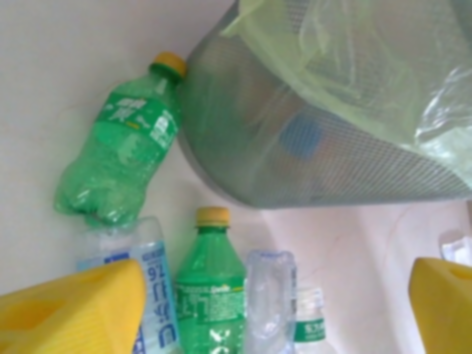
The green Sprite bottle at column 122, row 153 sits 19.8 centimetres from the gripper's fingertips.
